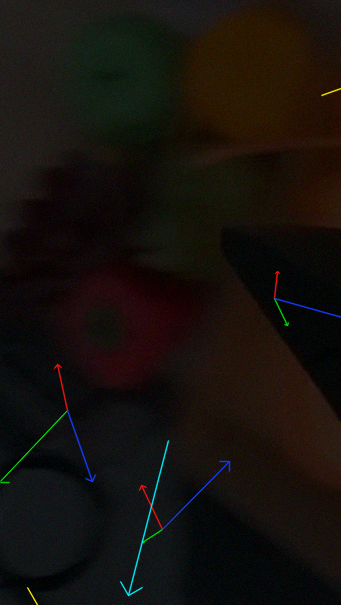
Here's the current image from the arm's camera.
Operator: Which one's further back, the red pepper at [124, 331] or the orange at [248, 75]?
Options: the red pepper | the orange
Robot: the red pepper
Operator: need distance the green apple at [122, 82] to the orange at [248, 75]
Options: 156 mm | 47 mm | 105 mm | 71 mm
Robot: 71 mm
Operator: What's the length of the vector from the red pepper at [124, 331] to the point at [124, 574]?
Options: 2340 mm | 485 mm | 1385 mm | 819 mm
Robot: 1385 mm
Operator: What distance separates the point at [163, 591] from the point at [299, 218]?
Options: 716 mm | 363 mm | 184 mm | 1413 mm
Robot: 1413 mm
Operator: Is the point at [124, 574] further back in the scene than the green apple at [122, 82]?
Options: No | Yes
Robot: Yes
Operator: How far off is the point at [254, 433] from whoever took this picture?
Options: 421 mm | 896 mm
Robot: 421 mm
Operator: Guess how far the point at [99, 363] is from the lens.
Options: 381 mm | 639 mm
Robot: 381 mm
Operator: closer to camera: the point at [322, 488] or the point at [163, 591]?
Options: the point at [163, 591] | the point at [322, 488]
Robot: the point at [322, 488]
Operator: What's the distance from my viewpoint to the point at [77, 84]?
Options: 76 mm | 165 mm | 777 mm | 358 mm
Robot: 358 mm
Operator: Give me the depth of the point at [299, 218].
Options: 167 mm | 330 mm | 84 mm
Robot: 330 mm
